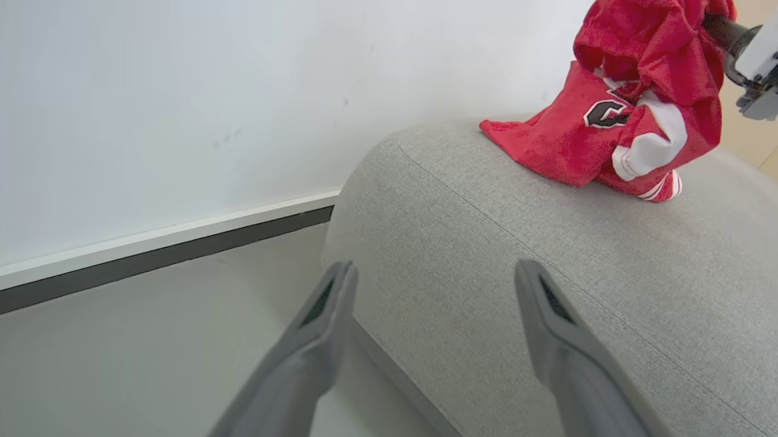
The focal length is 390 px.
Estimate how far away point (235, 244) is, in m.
0.682
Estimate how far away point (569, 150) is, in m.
0.409
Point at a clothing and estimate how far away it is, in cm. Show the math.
Location: (628, 124)
Edge pixels: (577, 35), (703, 153)
Apparent span = √((703 - 577)² + (153 - 35)²) = 173 px
Physical span ≈ 16.7 cm
Depth = focal length × physical span / apparent span = 390 × 16.7 / 173 = 37.6 cm
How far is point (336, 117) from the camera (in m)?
0.677
